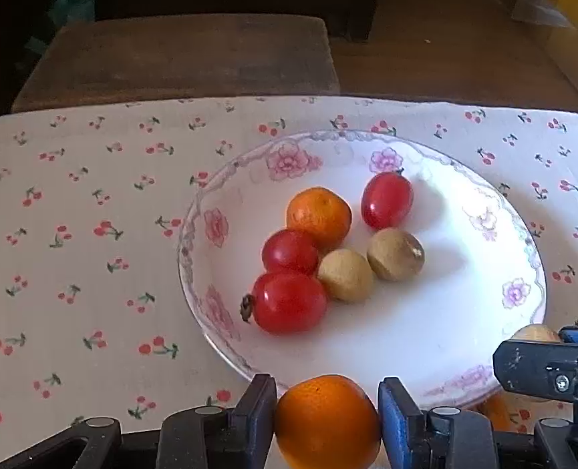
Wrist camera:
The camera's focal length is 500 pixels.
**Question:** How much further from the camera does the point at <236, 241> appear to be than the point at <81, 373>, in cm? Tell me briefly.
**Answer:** About 4.5 cm further away.

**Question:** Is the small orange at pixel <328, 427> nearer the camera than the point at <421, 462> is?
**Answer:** No.

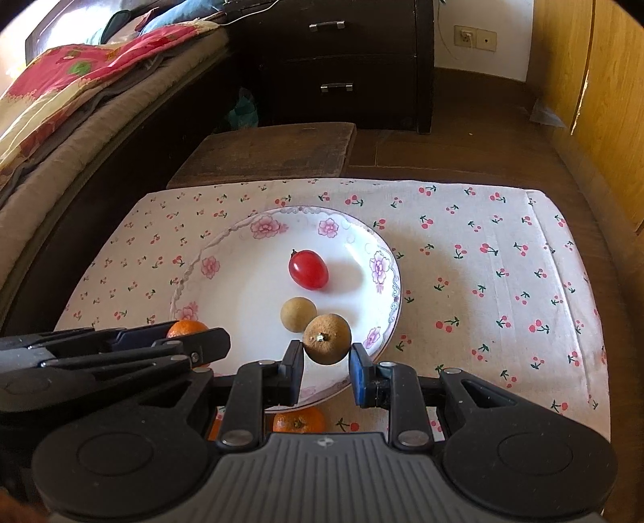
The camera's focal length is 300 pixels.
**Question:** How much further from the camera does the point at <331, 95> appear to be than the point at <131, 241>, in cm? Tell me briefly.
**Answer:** About 41.5 cm further away.

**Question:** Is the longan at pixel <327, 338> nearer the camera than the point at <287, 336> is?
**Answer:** Yes.

